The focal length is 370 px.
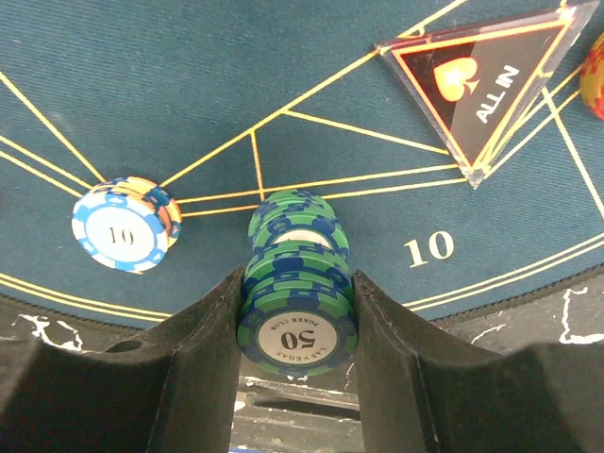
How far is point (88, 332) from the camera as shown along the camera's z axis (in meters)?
0.223

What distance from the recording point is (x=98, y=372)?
4.3 cm

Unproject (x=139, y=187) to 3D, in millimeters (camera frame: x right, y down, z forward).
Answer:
(-70, -18, 159)

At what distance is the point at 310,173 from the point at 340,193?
0.016 metres

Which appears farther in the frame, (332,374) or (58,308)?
(332,374)

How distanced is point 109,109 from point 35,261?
99mm

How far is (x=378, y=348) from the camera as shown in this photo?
90 mm

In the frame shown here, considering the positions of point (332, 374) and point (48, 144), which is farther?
point (332, 374)

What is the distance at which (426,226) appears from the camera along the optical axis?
0.172 meters

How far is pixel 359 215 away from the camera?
17.0cm

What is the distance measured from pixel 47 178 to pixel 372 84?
14.5 centimetres

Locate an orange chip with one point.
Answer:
(595, 76)

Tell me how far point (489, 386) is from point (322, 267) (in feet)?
0.273

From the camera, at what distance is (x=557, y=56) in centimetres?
12.5

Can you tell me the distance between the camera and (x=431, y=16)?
4.96 inches

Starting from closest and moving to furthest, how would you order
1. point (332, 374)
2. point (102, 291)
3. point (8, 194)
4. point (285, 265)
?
point (285, 265) → point (8, 194) → point (102, 291) → point (332, 374)

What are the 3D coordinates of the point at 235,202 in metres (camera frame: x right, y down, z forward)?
(-0.030, -0.013, 0.168)

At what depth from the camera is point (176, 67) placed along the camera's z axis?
5.37 inches
